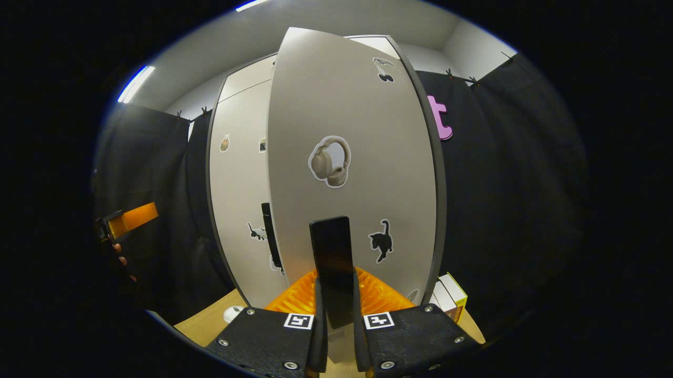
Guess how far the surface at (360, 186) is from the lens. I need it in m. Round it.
0.15 m.
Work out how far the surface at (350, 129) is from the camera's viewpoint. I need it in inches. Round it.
6 in.
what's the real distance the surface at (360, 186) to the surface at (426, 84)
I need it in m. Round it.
0.85 m.
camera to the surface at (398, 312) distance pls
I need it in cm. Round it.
6 cm.
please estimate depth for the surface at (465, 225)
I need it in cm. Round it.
60 cm.
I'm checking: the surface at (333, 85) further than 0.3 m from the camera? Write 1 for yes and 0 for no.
0
